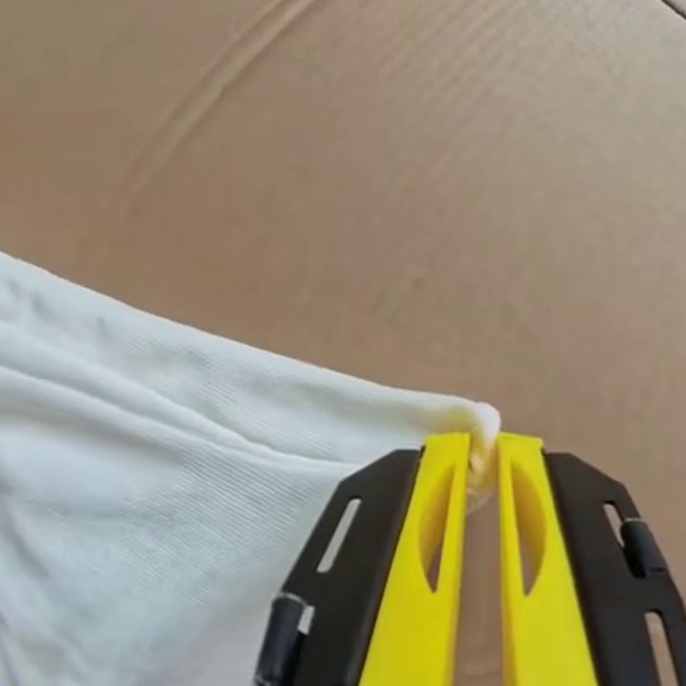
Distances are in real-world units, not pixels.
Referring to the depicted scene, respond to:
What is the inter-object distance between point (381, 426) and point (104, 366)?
0.245 m

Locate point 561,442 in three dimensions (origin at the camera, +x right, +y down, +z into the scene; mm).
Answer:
(198, 85, 357)

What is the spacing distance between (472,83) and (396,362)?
292mm

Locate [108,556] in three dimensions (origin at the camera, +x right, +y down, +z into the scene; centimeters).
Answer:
(-22.0, 16.9, 34.4)

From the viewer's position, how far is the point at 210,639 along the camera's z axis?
0.334m

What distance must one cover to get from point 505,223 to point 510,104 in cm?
13.3

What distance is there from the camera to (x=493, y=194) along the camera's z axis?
390 millimetres

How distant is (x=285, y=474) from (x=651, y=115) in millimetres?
522

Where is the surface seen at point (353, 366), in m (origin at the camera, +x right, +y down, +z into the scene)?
(0.009, 0.019, 0.380)

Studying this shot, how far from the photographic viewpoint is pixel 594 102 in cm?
39.3

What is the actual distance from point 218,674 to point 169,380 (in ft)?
0.875

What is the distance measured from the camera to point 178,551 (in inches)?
13.20

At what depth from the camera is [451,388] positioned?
1.218ft

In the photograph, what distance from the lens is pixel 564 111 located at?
0.394m

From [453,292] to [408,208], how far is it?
87mm

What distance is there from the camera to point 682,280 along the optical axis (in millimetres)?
365

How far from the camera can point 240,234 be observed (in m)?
0.406

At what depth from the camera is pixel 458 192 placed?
0.393m
